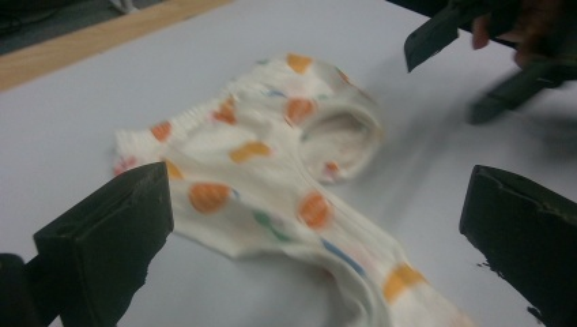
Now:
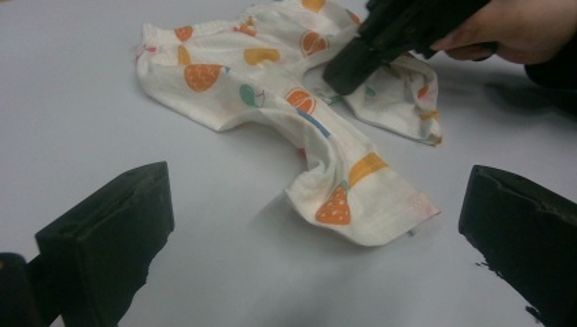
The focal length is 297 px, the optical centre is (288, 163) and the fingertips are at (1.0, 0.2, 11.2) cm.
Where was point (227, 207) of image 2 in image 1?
out of view
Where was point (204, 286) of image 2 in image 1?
out of view
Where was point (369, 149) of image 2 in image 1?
[397, 255]
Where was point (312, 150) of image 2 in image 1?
[345, 283]
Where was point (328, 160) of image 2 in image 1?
[369, 305]
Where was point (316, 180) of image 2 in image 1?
out of view
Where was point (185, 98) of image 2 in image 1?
[193, 221]
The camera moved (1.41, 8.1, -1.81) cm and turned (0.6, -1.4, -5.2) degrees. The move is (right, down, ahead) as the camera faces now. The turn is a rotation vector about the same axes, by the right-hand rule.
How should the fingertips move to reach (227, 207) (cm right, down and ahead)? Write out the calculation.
Match in image 1: out of view, so can't triangulate
Estimated depth ≈ 17.4 cm
Right of the camera = (x − centre x) × depth / focal length = (227 − 288) × 17.4 / 297 = -3.6 cm
Down from the camera = (y − centre y) × depth / focal length = (207 − 163) × 17.4 / 297 = 2.6 cm
From the fingertips = (right, down, depth) − fingertips = (-3.6, 2.6, 17.4) − (1.0, 0.2, 11.2) = (-4.6, 2.4, 6.2) cm
Between the fingers? no
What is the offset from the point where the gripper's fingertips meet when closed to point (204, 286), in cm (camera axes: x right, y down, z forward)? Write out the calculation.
Match in image 1: out of view, so can't triangulate
Estimated depth ≈ 14.4 cm
Right of the camera = (x − centre x) × depth / focal length = (204 − 288) × 14.4 / 297 = -4.1 cm
Down from the camera = (y − centre y) × depth / focal length = (286 − 163) × 14.4 / 297 = 6.0 cm
From the fingertips = (right, down, depth) − fingertips = (-4.1, 6.0, 14.4) − (1.0, 0.2, 11.2) = (-5.1, 5.8, 3.2) cm
Between the fingers? no
